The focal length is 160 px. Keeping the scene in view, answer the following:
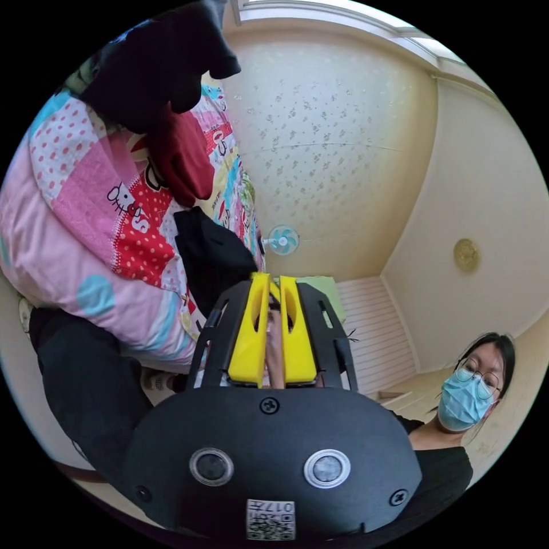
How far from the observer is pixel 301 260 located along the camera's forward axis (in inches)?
97.88

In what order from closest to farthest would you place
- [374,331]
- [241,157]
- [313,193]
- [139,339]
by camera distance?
[139,339]
[241,157]
[313,193]
[374,331]

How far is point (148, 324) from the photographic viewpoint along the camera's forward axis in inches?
9.15

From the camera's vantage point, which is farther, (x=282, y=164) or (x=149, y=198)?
(x=282, y=164)

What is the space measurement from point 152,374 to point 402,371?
3450 mm

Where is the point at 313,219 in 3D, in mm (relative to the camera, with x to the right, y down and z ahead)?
(453, -766, 1909)

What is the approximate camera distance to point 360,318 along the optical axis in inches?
104.64

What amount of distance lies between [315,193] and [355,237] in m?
0.993

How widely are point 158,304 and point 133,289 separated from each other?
6.3cm

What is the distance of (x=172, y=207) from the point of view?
0.333 m

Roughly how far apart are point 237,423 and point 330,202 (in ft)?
6.771

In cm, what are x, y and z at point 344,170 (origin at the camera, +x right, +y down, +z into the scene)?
(73.2, -118.8, 142.0)

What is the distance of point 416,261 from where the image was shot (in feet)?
6.425

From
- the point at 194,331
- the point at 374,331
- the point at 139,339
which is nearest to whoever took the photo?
the point at 139,339

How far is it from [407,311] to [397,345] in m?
0.633

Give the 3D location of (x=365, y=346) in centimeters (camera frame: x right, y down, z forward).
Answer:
(152.1, 112.1, 239.5)

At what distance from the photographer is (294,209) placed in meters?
1.771

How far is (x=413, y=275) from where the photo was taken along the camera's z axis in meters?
2.079

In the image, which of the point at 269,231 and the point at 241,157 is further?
the point at 269,231

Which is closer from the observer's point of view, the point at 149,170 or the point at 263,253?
the point at 149,170

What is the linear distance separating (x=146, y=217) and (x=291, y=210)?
176.0 cm

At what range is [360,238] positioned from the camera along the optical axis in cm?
222.2

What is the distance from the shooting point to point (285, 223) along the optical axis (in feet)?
6.312
